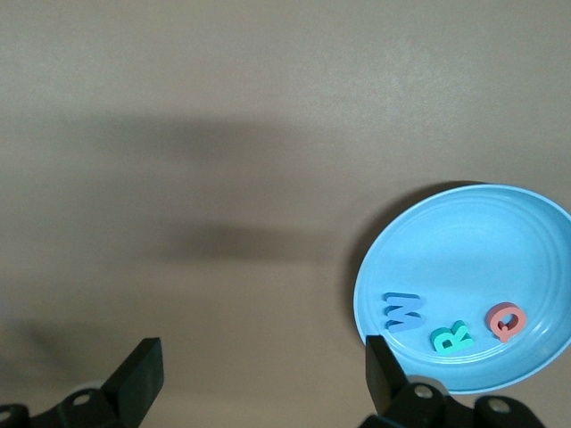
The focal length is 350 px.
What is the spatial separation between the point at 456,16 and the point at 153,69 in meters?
0.233

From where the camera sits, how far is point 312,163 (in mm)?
286

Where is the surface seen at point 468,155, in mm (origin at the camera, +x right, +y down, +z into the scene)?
(147, -49, 279)

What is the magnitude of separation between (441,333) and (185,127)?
0.951 feet

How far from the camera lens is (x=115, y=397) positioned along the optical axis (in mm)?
111

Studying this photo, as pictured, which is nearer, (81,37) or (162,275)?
(81,37)

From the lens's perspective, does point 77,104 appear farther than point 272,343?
No

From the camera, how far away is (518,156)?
0.278 m

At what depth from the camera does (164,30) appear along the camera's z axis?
263 mm

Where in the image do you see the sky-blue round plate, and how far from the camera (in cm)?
(464, 232), 29.3 cm

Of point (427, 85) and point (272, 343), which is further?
point (272, 343)

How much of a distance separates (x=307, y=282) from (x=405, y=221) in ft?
0.334

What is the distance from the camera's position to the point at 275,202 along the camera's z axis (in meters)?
0.296

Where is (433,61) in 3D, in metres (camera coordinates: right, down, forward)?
(0.111, -0.117, 0.261)

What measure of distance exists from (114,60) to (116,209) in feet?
0.402

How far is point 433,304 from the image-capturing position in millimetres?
312

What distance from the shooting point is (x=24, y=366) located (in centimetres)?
35.4

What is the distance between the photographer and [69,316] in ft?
1.100
